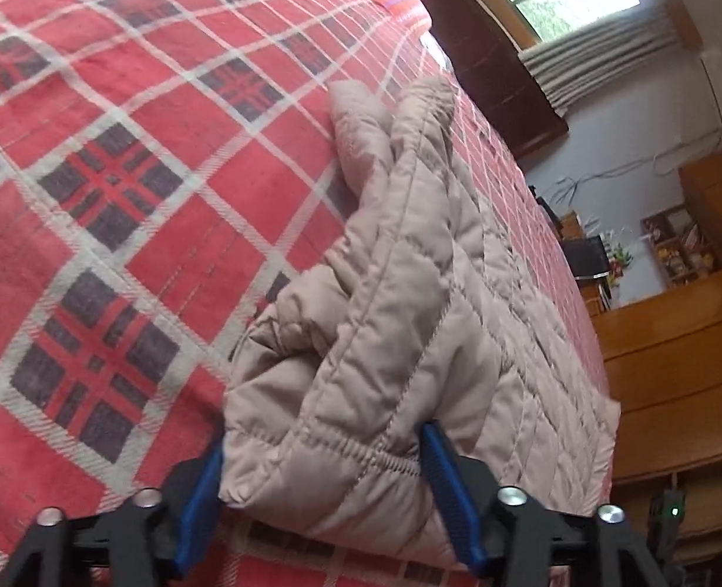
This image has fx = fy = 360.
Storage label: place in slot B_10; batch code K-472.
Prompt: Where along the depth axis is the surface at (348,196), counting from the camera? Reply in plain English.
Response: Somewhere near 20.2cm.

Prompt: What depth would a depth sensor at the camera report for the red plaid bedspread at (53,179)? Reply in plain English.
Response: I'd estimate 8.8cm.

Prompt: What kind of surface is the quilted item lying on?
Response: A checked red, white and dark cloth

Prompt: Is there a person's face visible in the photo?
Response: No, there is no face visible in the photo.

Prompt: Could you check if the surface at (372,500) is closer to the camera than 5cm? Answer yes or no.
Response: No

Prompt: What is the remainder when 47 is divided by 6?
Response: The remainder is 5, because 6 times 7 is 42 and 47 minus 42 is 5.

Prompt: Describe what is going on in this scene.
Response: A pale pinkish-beige quilted garment or cover lies bunched up in front of a gripper with blue-lined fingers. The view is tilted, and the rest of the room shows wooden furniture, a pale wall with loose cables, and a curtain by a bright window.

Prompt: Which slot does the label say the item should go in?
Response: Slot B_10

